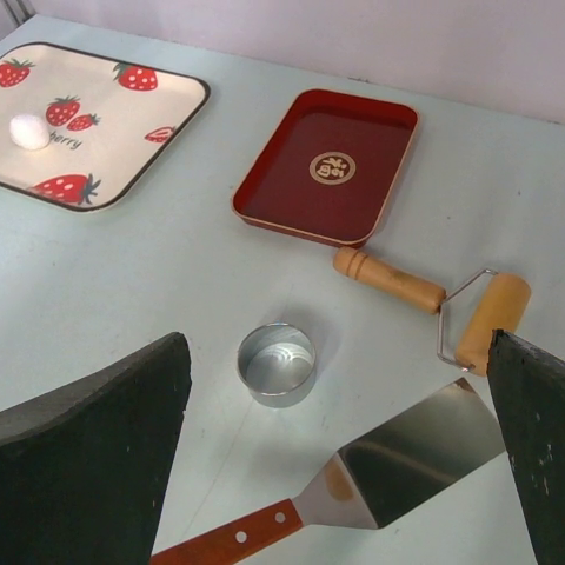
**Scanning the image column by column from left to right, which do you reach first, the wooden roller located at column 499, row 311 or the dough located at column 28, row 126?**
the dough

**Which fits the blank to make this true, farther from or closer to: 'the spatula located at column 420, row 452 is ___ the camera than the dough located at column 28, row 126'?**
closer to

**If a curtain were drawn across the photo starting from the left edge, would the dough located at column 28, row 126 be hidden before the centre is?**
yes

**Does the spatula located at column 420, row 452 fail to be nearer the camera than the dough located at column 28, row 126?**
no

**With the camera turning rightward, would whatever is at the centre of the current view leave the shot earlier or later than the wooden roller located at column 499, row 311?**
earlier

